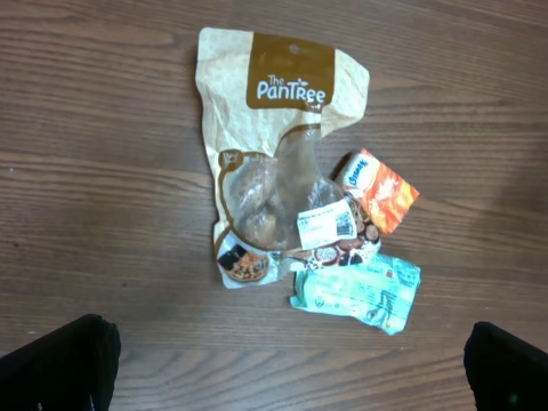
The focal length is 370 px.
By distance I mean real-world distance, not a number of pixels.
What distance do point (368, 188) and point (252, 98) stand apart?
0.441 ft

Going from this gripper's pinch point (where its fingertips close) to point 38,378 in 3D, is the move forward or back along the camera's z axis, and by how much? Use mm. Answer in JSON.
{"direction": "back", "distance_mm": 24}

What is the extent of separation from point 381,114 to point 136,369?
335 mm

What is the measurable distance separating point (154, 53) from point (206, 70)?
68 mm

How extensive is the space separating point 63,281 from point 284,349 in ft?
0.67

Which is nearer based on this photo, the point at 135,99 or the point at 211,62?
the point at 211,62

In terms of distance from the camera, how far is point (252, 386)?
1.142 ft

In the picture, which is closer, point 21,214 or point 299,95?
point 299,95

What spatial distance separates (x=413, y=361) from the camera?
0.38 metres

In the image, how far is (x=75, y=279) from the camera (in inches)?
12.49

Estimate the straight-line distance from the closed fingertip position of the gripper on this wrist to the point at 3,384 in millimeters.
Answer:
58

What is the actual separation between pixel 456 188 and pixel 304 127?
0.678ft

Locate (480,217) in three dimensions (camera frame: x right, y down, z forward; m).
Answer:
(0.229, 0.013, 0.401)

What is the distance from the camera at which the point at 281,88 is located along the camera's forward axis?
0.937 feet

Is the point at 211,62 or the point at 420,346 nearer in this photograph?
the point at 211,62

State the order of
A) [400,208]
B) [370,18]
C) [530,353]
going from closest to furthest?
[530,353] < [400,208] < [370,18]

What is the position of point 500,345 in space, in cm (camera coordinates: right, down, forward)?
(5.0, 3.1, 7.9)

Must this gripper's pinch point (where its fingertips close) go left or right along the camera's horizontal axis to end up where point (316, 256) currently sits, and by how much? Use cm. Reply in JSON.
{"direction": "right", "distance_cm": 3.5}

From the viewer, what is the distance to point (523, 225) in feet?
1.36

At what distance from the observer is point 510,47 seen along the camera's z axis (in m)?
0.41

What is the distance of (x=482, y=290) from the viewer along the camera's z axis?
0.40 metres

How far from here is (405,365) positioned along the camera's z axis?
38.1 cm

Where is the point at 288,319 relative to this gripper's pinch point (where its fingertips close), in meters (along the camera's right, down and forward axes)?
(0.011, 0.075, 0.260)

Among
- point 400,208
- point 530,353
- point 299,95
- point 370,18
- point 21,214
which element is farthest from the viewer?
point 370,18

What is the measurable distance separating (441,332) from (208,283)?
253 mm

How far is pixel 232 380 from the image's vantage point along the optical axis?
34.4 cm

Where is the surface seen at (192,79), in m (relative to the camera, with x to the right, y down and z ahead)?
(-0.073, -0.114, 0.338)
